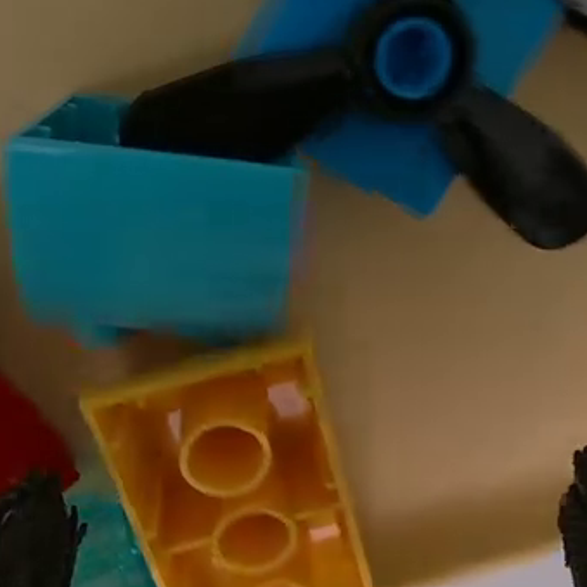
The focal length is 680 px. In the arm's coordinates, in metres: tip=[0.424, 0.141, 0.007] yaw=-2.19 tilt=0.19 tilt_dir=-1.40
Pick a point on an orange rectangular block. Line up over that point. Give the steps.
Orange rectangular block: at (255, 539)
Going straight down, the gripper lands at: (297, 462)
Gap right in the picture ≈ -0.007 m
Gap up in the picture ≈ -0.013 m
Picture right, in the arm's axes = (cos(yaw), sin(yaw)) = (cos(-2.19), sin(-2.19)) = (-0.580, -0.814)
Picture up, in the arm's axes = (-sin(yaw), cos(yaw)) = (0.814, -0.580)
Move = gap right * picture right + gap up * picture up = -0.007 * (-0.580, -0.814) + (-0.013) * (0.814, -0.580) = (-0.007, 0.013) m
New position = tip + move = (0.424, 0.141) + (-0.007, 0.013) = (0.417, 0.154) m
Length of the move = sqrt((-0.007)^2 + 0.013^2) = 0.015 m
Already lined up (within 0.02 m)? 0.015 < 0.02, so yes
